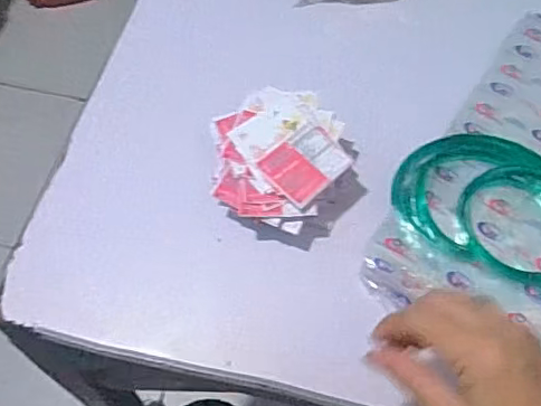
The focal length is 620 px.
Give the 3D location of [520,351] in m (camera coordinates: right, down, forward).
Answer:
(0.131, 0.077, 0.331)

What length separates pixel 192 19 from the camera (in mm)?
620

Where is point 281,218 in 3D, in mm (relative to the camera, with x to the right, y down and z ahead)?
(8, 11, 476)

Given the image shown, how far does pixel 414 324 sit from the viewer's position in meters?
0.356

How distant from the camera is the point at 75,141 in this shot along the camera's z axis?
55.3cm

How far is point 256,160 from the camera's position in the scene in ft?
1.602

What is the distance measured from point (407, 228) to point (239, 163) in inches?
5.48

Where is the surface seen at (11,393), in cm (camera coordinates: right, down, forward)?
(-46.3, 33.8, 115.1)

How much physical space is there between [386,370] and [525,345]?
0.261ft

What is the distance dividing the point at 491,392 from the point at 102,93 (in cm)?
41.6

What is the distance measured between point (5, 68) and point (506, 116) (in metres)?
1.546

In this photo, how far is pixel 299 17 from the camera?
24.74 inches

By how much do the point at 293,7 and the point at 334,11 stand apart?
4.3 centimetres

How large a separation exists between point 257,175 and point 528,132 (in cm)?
23.2

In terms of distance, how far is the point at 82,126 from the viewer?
1.836ft

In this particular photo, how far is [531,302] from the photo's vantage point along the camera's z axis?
448 mm

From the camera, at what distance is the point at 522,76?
1.793 feet

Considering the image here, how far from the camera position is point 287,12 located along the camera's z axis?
63.0cm
